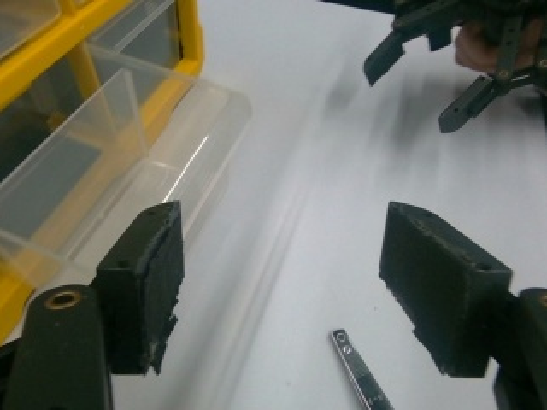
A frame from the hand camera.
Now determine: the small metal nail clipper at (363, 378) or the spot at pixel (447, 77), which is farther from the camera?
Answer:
The spot at pixel (447, 77).
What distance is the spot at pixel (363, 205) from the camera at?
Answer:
About 0.289 meters.
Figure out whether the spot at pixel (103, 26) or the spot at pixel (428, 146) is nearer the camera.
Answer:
The spot at pixel (103, 26).
